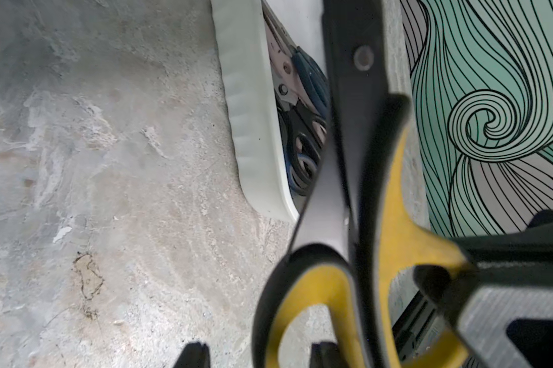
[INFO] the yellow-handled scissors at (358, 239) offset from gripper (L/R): 1in right
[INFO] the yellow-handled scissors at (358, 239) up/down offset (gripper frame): 1in up
